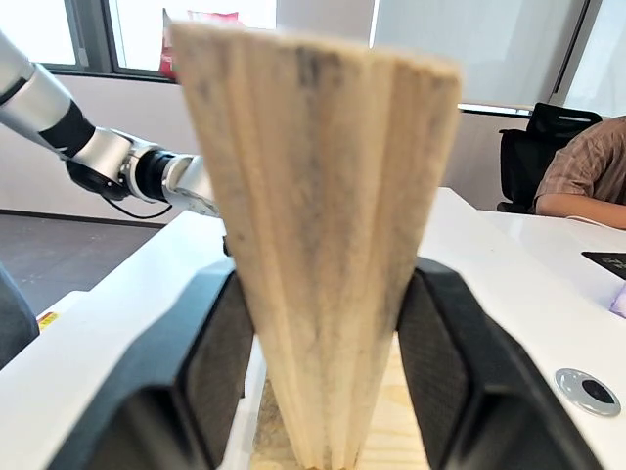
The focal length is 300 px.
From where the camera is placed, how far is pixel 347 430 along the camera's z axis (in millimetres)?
103

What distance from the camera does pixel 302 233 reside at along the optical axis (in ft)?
0.213

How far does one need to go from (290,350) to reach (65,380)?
291 millimetres

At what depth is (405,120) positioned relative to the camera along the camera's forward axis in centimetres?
6.2

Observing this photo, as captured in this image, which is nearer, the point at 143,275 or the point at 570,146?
the point at 143,275

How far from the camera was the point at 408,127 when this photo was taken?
0.062m

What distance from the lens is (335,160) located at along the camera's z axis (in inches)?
2.45

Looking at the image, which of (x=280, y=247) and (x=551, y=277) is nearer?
(x=280, y=247)

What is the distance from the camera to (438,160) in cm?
6.6

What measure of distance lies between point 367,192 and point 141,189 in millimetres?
405

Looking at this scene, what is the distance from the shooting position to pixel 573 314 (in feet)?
1.293

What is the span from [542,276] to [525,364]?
531mm

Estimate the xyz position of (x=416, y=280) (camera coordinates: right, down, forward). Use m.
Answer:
(0.024, 0.007, 0.073)

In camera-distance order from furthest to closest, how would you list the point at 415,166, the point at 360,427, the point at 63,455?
the point at 360,427, the point at 415,166, the point at 63,455

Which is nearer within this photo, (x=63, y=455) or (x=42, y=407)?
(x=63, y=455)

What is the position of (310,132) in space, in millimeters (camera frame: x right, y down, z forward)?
(-1, -24, 60)

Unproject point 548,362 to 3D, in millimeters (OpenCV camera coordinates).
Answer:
(246, 120, 316)

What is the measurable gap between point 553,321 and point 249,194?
0.456m

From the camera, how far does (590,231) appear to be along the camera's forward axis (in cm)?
69.7

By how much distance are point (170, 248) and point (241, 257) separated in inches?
16.94

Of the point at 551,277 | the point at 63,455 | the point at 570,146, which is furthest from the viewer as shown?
the point at 570,146

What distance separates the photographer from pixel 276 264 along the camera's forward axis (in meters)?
0.069

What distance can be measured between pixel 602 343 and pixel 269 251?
0.461 meters
